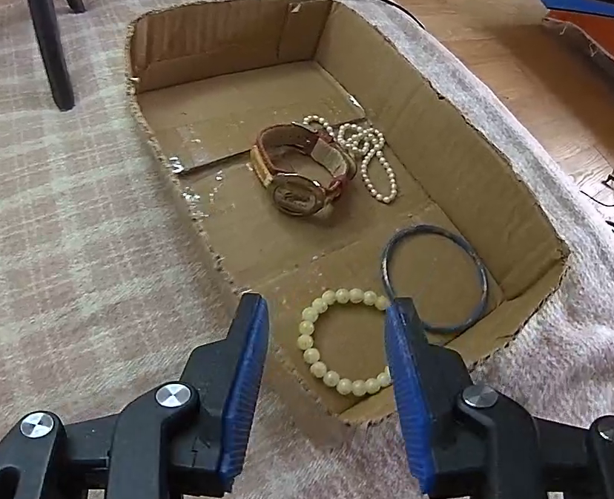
The spot at x=595, y=65 appears at a camera distance of 134 cm.
The depth at the spot at x=156, y=26 is 25 cm.
Between the spot at x=532, y=174 and the spot at x=144, y=217, the lens is nearest to the spot at x=144, y=217.
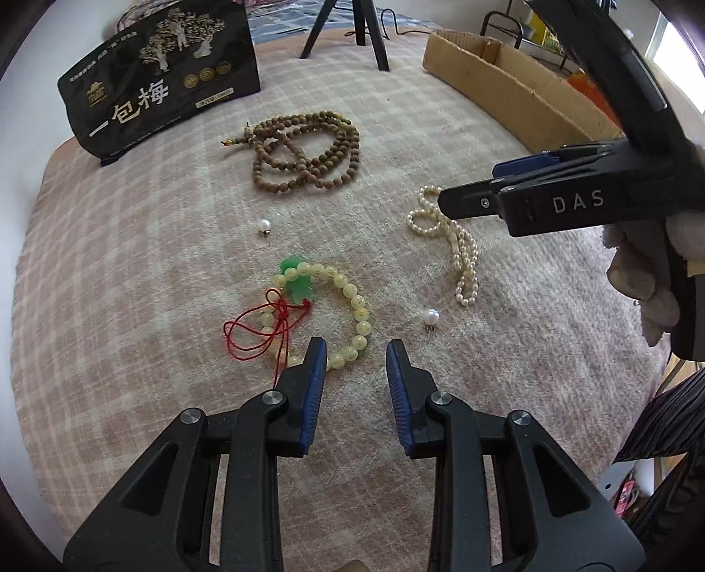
The spot at x=334, y=192 appears at a camera distance of 18 cm.
The depth at the spot at x=416, y=467 is 11 cm.
